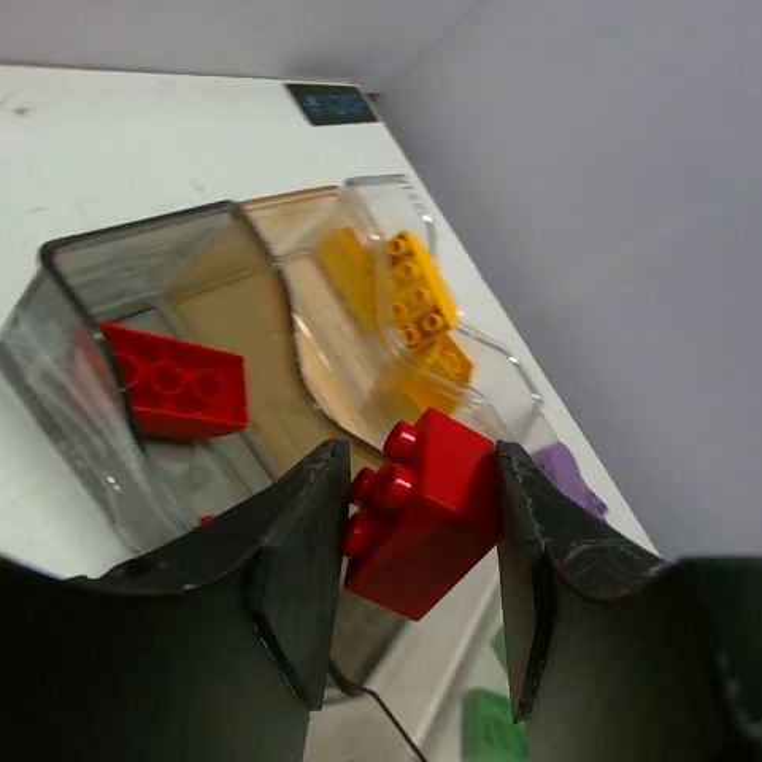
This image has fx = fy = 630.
To drop the square green brick @ (499,731) out of the shot soonest, which way should the camera pan, right or left?
a: left
b: right
a
Would the square green brick @ (499,731) need a longer hook than the red lego @ (426,523) to pull it in to the camera?
a: no
b: yes
b
To put the square green brick @ (499,731) at the image centre by turning the camera, should the camera turn left or right?
a: left
b: right
b
Calling sorted(objects, key=lambda o: o.y) on pixel coordinates with y pointing down, which is first, the red lego @ (426,523) or the square green brick @ (499,731)?
a: the square green brick
b: the red lego
b
